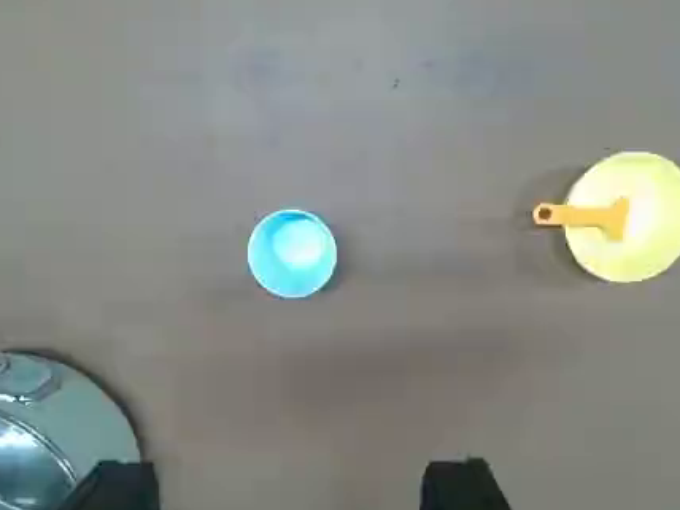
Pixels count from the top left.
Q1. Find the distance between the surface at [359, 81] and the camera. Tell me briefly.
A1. 58.4 cm or so.

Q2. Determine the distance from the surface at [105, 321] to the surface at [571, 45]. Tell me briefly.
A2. About 52.8 cm apart.

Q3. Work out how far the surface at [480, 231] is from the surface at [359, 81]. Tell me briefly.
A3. roughly 18.4 cm

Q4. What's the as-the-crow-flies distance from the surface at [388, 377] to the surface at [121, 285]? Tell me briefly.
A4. Roughly 28.8 cm.

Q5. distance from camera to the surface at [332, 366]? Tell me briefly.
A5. I'd estimate 63.0 cm.

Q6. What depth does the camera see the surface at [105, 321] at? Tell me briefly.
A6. The surface at [105, 321] sits about 62.5 cm away.

